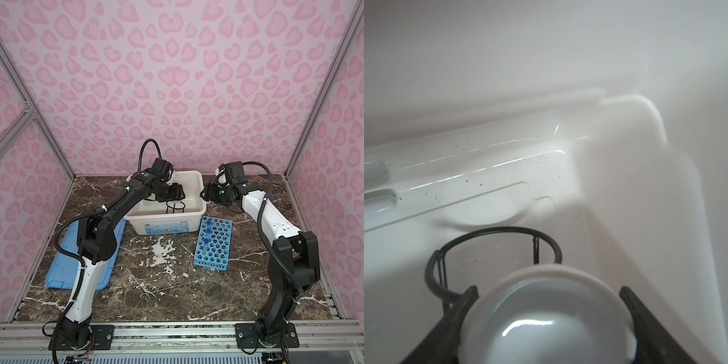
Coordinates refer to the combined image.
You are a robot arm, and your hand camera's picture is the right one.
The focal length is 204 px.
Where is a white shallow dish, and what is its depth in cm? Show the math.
Position in the image: (547, 318)
Endpoints: (467, 313), (630, 313)
Size in the image = 630 - 467 = 163 px
Real size ≈ 6.0 cm
Depth = focal length * real size / size in the image = 204 * 6.0 / 163 = 7.5 cm
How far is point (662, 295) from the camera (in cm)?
14.9
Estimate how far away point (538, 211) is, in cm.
19.9
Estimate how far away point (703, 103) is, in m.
0.094
